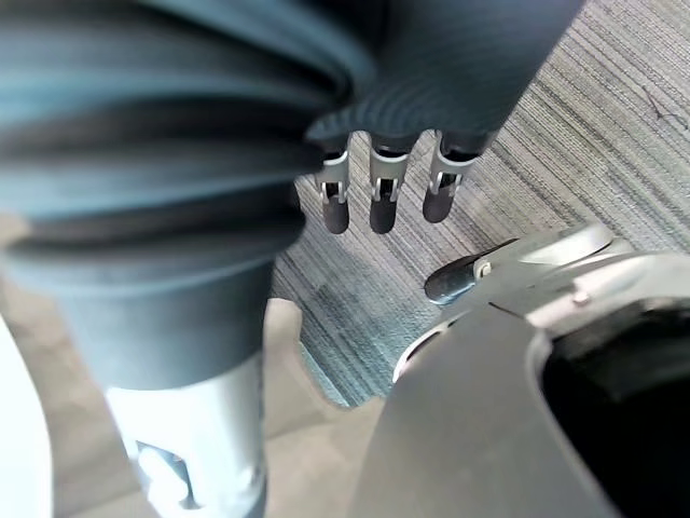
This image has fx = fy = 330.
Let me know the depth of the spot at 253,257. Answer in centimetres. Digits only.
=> 6.2
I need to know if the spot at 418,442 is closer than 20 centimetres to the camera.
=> yep
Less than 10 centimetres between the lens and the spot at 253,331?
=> yep
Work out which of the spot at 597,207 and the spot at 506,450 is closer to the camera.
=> spot at 506,450
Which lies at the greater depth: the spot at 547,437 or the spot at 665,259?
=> spot at 665,259
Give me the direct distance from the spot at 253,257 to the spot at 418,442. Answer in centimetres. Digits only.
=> 8.1
